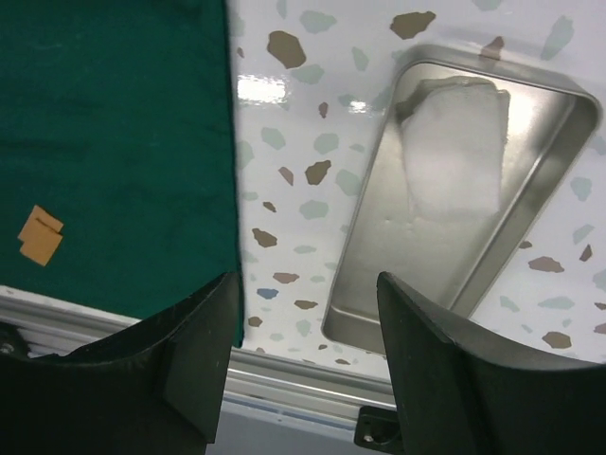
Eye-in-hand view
**Question:** Looking at the gripper, is the brown tag at (43, 241) off to its left or its right?
**Answer:** left

**Question:** Is the gripper going to be short of the brown tag at (43, 241) even after moving 9 centimeters in the direction it points?
**Answer:** yep

